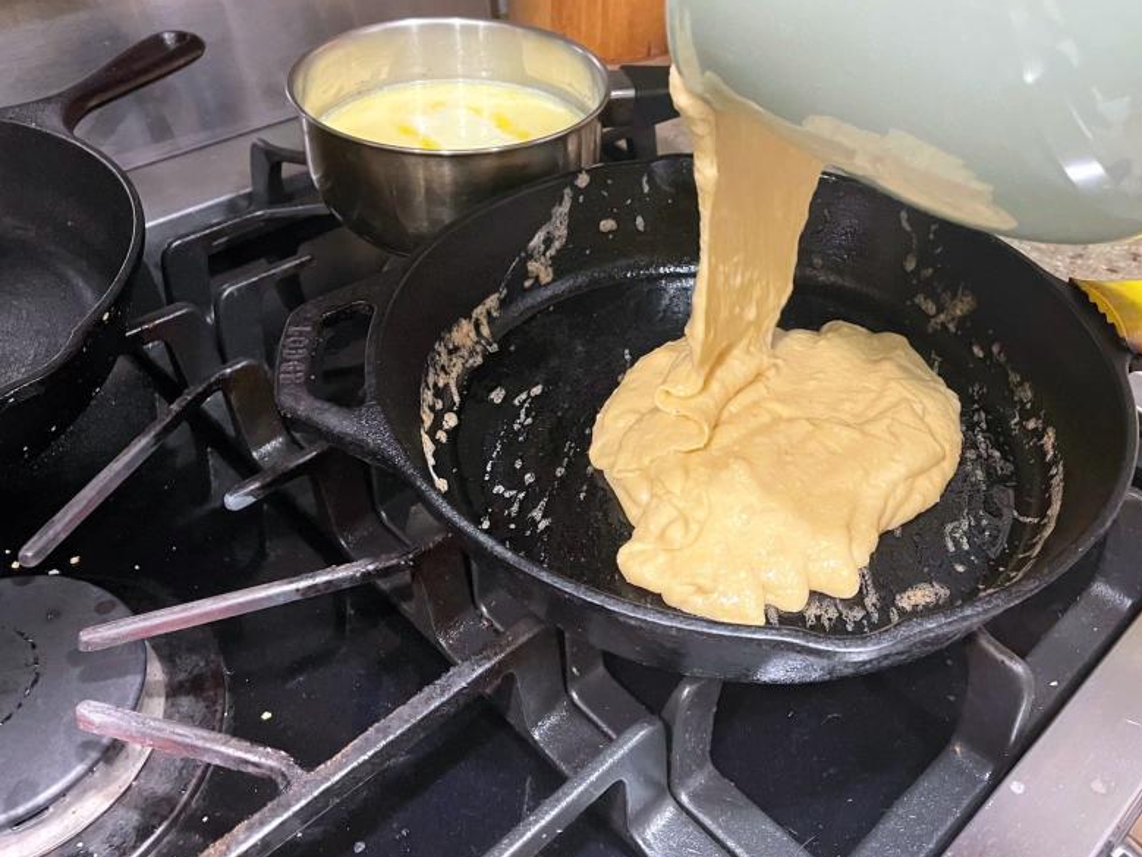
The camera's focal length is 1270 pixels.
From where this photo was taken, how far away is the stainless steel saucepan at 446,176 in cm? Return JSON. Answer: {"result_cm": 56.1}
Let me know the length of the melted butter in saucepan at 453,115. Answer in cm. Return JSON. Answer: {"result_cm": 13.2}
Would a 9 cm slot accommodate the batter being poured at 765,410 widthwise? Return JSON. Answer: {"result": false}
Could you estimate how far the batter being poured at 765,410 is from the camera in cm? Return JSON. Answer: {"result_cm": 56.4}
